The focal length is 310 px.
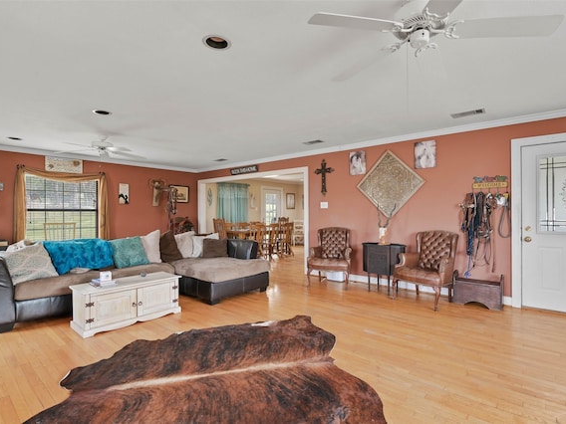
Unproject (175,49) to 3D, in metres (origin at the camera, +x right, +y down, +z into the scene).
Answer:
(-0.78, -1.19, 2.32)

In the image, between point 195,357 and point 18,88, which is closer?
point 195,357

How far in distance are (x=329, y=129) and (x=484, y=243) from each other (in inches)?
105

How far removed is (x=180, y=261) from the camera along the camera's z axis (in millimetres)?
4922

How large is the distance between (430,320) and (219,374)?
2.56 m

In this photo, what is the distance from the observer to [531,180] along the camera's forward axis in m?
3.77

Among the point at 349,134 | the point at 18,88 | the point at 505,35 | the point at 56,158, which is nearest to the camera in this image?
the point at 505,35

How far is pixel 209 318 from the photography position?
362cm

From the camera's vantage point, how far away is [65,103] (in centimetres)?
347

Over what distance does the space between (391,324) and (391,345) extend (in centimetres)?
56

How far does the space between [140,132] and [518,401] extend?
17.0 ft

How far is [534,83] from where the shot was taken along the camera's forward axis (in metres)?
2.80

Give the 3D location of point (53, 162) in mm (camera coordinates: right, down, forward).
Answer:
(-4441, -957, 6264)

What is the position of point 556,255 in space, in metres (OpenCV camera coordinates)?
(3.30, 0.52, 3.61)

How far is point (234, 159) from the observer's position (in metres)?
7.13

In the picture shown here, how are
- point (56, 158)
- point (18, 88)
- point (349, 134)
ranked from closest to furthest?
point (18, 88)
point (349, 134)
point (56, 158)

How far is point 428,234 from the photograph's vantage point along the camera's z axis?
14.5ft

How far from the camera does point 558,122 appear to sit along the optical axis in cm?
361

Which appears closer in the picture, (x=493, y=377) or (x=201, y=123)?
(x=493, y=377)

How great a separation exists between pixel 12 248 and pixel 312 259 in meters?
3.96

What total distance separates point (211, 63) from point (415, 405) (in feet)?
9.32

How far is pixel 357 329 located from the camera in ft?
10.4

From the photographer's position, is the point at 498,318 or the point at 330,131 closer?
the point at 498,318
